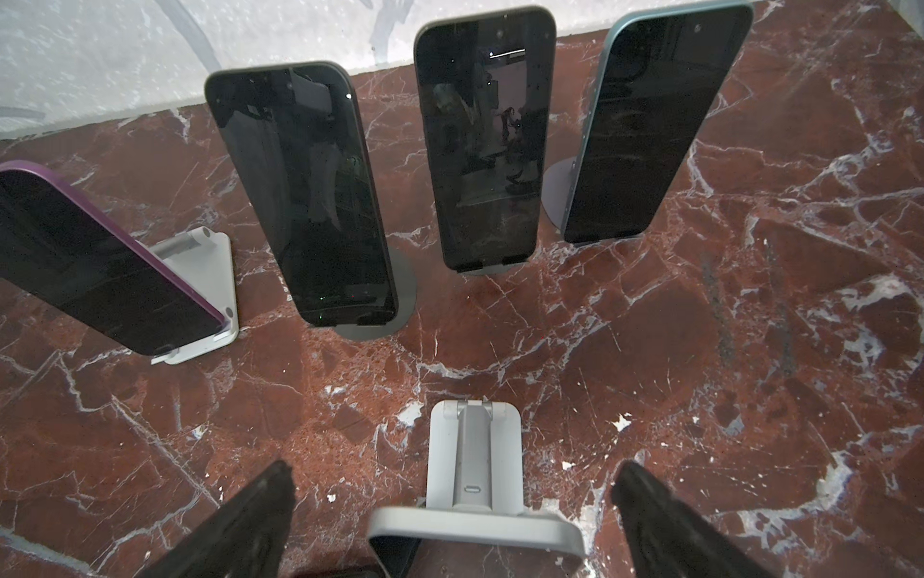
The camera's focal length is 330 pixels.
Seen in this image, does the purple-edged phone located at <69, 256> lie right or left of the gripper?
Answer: left
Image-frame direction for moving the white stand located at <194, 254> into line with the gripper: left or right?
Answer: right
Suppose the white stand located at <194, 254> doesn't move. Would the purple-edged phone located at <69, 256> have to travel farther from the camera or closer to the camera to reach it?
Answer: farther
